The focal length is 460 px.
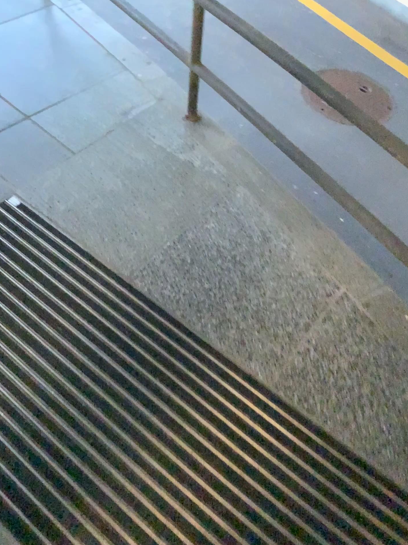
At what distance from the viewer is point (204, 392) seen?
124cm

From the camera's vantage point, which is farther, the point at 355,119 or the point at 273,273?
the point at 273,273

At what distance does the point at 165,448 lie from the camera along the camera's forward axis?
1.14 metres

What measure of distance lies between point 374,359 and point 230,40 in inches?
136

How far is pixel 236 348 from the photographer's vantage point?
1.32m

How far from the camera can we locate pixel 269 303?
1416mm

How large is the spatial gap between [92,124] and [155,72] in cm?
48

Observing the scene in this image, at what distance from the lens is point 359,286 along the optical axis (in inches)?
58.7

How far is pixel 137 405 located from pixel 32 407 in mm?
267

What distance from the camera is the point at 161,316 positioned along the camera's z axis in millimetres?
1360

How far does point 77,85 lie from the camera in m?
2.00

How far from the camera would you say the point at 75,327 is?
51.8 inches

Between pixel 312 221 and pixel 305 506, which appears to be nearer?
pixel 305 506

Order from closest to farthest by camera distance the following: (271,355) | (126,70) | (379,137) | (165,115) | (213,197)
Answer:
(379,137) < (271,355) < (213,197) < (165,115) < (126,70)

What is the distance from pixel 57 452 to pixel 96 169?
1002 mm

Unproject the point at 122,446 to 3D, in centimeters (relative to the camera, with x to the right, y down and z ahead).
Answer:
(-20, 43, 114)

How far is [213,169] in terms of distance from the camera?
1755mm

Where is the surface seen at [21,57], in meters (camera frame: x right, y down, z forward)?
(-0.84, -0.98, 2.09)

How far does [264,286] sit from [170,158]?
26.0 inches

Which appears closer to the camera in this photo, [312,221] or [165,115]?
[312,221]

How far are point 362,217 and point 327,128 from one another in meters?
2.37

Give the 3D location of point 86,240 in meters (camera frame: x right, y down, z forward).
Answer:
(-0.38, -0.10, 1.50)

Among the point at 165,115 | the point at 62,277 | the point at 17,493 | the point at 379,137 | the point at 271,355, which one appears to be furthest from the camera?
the point at 165,115
